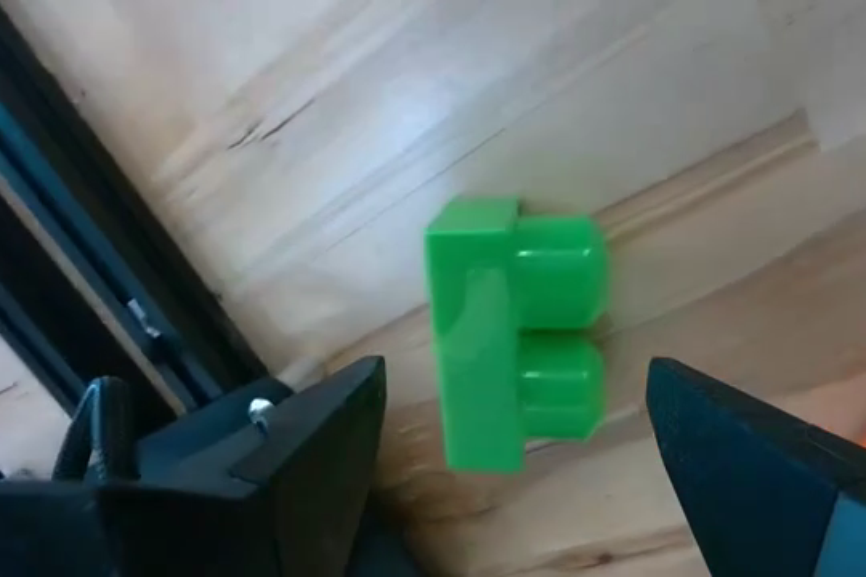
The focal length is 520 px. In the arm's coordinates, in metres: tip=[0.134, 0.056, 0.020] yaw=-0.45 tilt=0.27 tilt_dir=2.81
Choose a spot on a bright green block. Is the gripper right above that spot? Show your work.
Bright green block: at (515, 266)
Spot straight below the gripper: (539, 349)
Gap right in the image ≈ -0.006 m
Gap up in the image ≈ 0.022 m
Image right, in the arm's axes = (cos(yaw), sin(yaw)) = (cos(-0.45), sin(-0.45)) = (0.900, -0.435)
Image up, in the arm's axes = (-sin(yaw), cos(yaw)) = (0.435, 0.900)
Move = gap right × image right + gap up × image up = -0.006 × (0.900, -0.435) + 0.022 × (0.435, 0.900) = (0.004, 0.022) m
Target = tip + move = (0.134, 0.056) + (0.004, 0.022) = (0.138, 0.078) m
Length of the move = √(0.004² + 0.022²) = 0.022 m
Lined up (within 0.02 m)? 0.022 ≥ 0.02, so no
